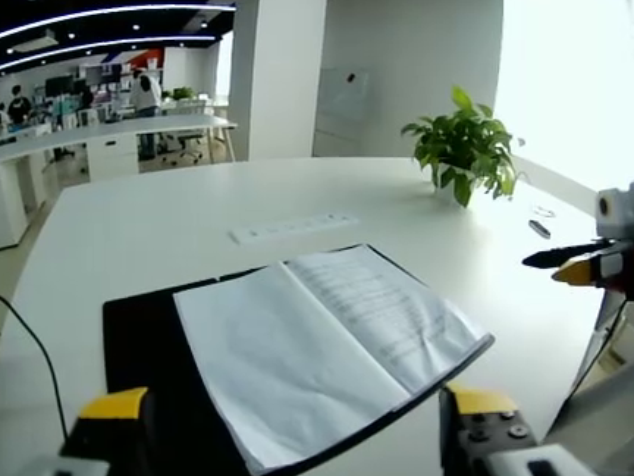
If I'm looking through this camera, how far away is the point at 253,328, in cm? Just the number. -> 37.5
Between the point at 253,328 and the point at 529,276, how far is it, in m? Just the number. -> 0.601
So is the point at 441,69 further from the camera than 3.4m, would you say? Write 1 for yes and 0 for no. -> 0
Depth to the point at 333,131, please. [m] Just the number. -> 3.741
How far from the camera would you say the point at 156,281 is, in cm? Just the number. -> 43.9
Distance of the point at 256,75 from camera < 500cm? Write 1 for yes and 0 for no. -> 1
